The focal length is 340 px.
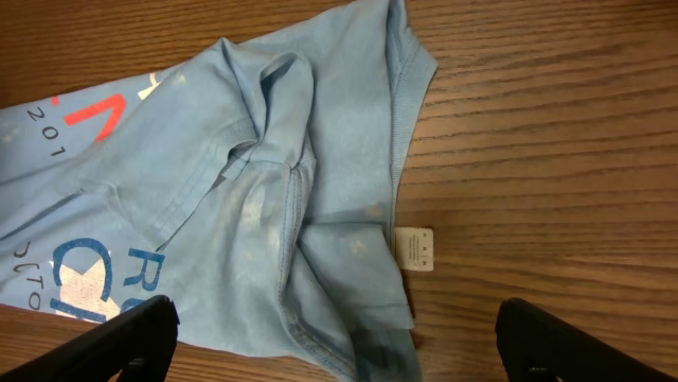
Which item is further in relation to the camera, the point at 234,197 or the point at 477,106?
the point at 234,197

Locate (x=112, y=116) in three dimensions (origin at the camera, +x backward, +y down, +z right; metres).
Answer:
(-0.259, -0.056, -0.170)

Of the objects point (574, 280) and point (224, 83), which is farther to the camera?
point (224, 83)

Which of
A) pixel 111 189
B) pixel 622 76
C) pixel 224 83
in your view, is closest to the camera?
pixel 622 76

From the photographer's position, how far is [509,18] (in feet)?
0.649

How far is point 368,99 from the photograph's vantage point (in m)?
0.217

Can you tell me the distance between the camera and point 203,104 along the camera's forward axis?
0.786 ft

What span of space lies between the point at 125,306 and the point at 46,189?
116mm

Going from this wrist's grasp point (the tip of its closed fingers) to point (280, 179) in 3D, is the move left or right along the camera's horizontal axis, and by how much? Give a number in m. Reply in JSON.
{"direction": "left", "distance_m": 0.037}

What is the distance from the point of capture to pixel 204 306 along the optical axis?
242mm

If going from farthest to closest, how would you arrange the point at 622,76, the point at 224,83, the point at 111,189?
the point at 111,189 > the point at 224,83 > the point at 622,76

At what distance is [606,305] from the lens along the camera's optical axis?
19.2 cm

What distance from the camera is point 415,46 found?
0.688 feet

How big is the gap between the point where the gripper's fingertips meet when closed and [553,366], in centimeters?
5.2

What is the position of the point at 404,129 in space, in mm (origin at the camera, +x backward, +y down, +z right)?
(-213, -37, 42)

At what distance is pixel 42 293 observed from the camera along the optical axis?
0.279m

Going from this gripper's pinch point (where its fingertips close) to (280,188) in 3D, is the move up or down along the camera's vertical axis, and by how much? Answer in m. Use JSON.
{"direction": "up", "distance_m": 0.036}

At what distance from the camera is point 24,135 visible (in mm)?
278

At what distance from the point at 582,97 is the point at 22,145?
0.405m

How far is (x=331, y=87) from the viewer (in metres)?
0.222

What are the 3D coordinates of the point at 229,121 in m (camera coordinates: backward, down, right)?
(-0.237, -0.047, -0.074)

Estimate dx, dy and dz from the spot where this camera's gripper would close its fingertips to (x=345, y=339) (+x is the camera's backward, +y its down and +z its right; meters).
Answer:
(-0.114, 0.056, 0.006)

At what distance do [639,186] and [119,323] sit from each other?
0.244 m

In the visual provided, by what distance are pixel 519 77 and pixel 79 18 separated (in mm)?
319

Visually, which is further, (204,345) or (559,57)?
(204,345)

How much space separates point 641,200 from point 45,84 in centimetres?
41.9

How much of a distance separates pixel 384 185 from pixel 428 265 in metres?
0.057
